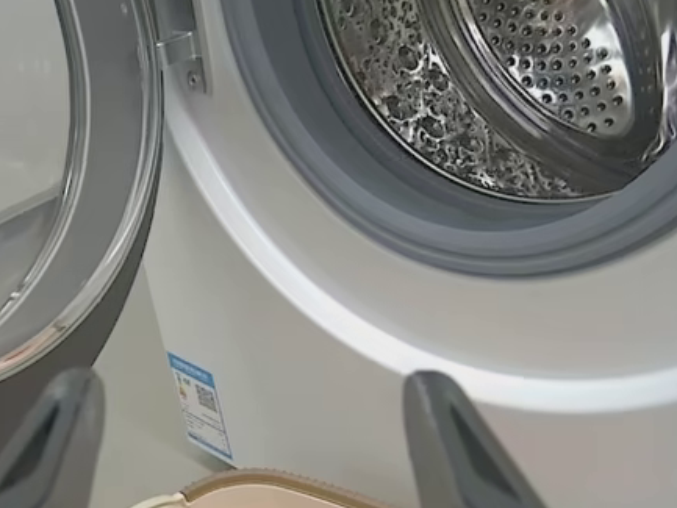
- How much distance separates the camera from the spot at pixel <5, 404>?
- approximately 16.7 inches
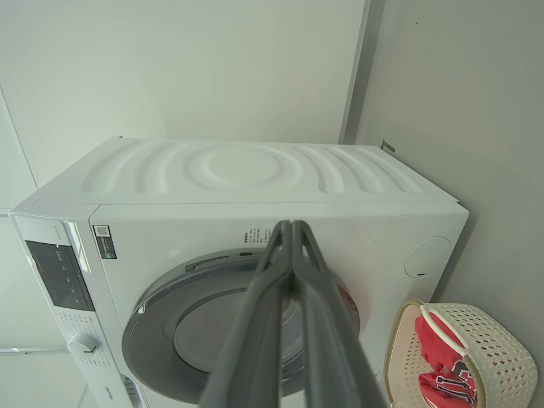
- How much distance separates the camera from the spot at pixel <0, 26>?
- approximately 32.1 inches
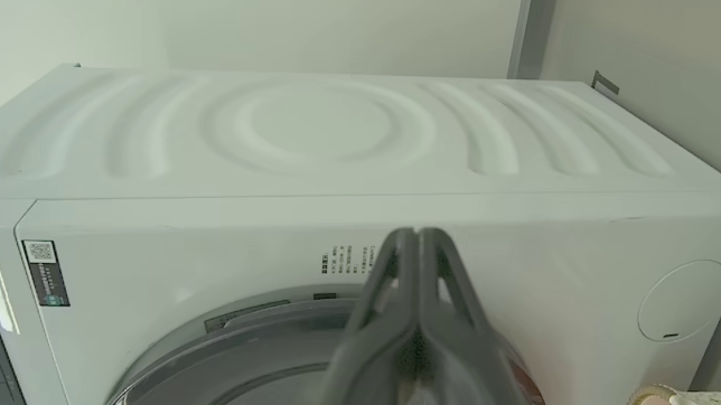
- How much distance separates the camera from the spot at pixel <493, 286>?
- approximately 19.4 inches
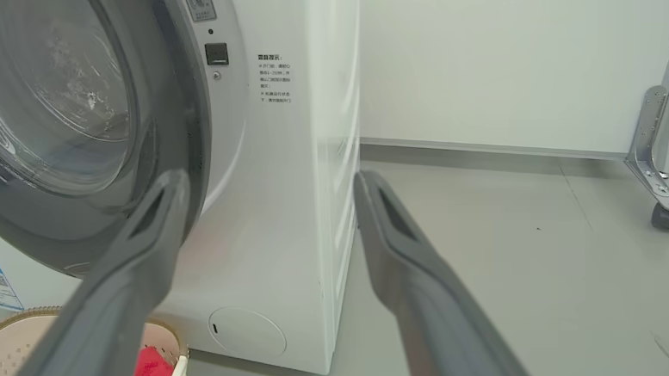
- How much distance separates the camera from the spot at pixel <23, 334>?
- approximately 20.8 inches
